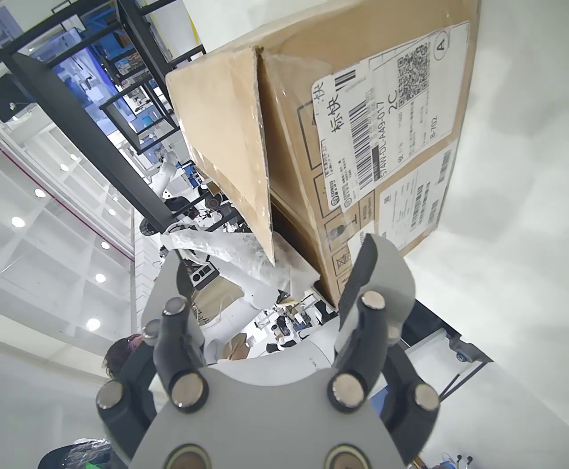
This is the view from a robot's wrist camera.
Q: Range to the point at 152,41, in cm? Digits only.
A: 56.2
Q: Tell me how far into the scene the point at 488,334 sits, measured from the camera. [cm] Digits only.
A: 28.0
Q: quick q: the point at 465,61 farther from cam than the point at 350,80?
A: Yes.
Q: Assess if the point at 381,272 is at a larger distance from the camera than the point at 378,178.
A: No.
